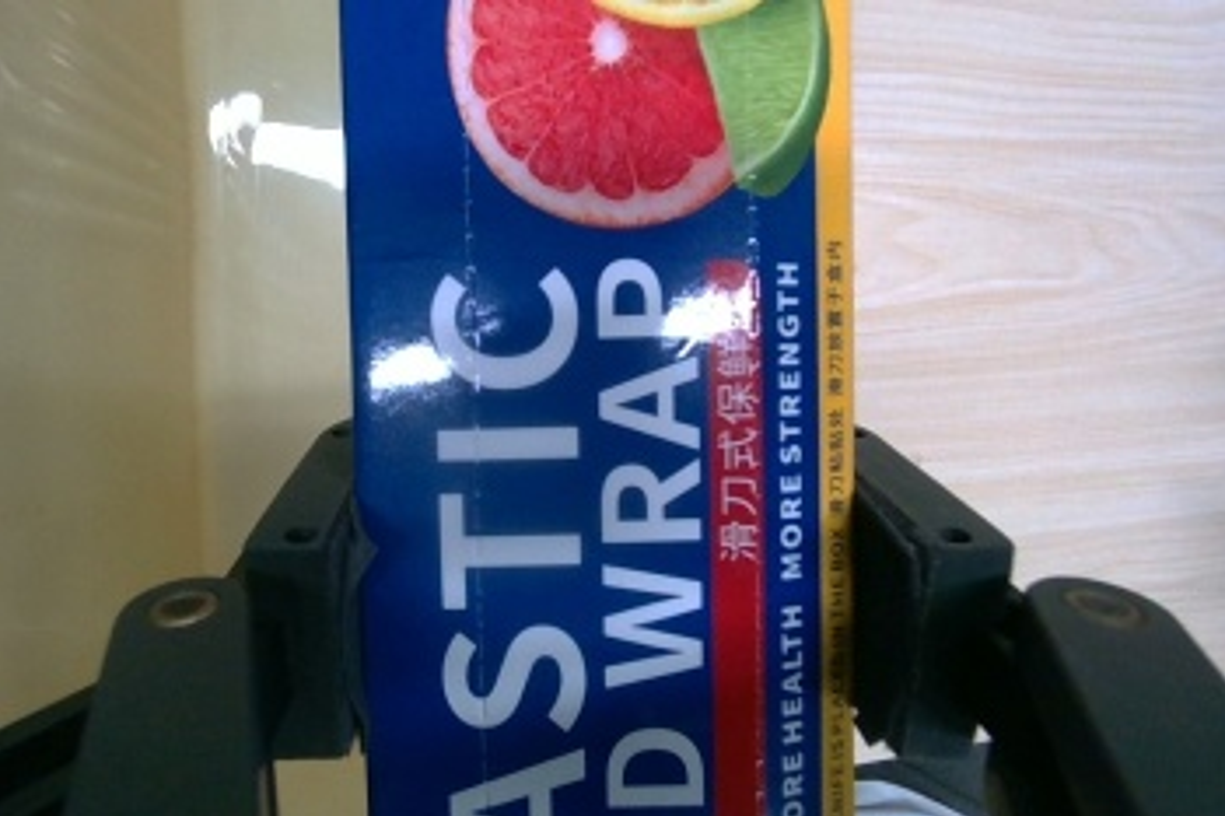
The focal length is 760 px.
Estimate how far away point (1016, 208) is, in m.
0.33
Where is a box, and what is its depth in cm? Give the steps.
Location: (600, 169)
Opposite edges: (358, 421), (851, 417)
Size in pixels = sqrt((851 - 358)**2 + (421 - 417)**2) = 493 px
Real size ~ 5.3 cm
Distance from the camera = focal length * real size / size in pixels = 760 * 5.3 / 493 = 8.2 cm
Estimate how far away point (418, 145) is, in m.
0.08
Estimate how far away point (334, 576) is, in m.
0.07
